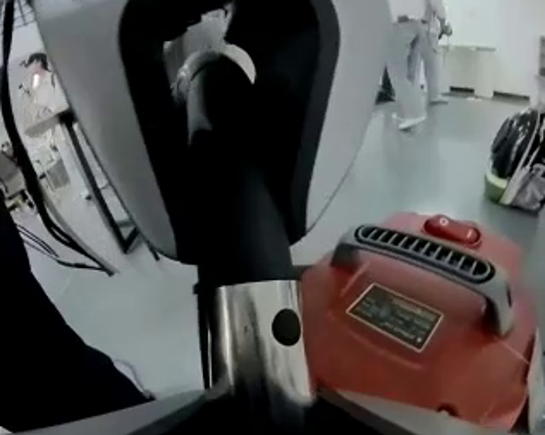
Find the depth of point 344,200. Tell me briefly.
Roughly 134.5 cm.
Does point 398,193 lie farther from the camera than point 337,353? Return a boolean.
true
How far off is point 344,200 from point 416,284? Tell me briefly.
My estimate is 120.3 cm.
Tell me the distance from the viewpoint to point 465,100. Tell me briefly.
It's 298.0 cm away.
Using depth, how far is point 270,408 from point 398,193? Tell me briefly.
Best guess: 137.5 cm.
